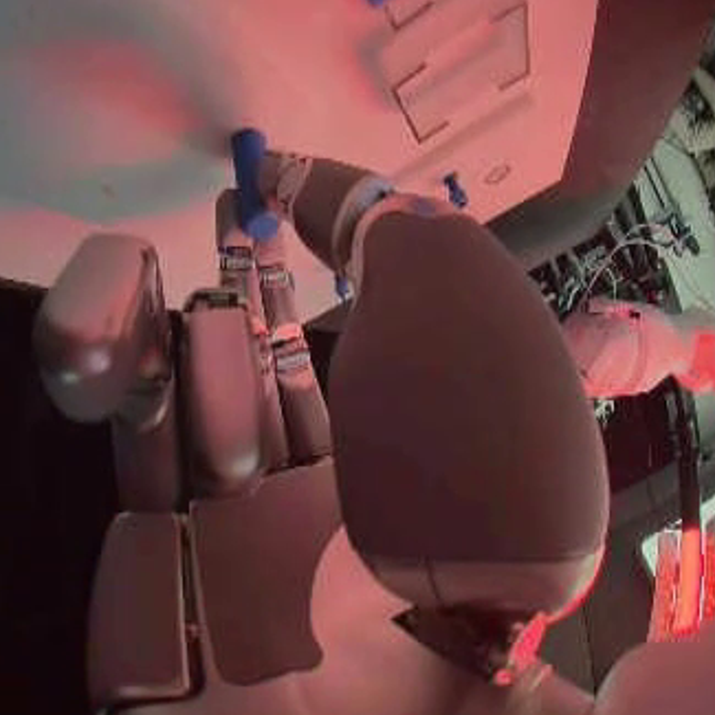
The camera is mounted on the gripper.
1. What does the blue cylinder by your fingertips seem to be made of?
It looks like it is made of plastic.
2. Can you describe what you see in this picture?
A dark robotic hand holds a blue cylinder over a pale surface with a few other small blue pieces on it, all under reddish light.
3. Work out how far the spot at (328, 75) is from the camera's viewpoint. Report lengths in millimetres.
104
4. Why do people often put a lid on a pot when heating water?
A lid keeps heat in, so the water boils sooner.
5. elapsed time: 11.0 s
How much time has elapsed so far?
11.0 s
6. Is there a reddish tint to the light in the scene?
Yes, much of the scene has a reddish tint.
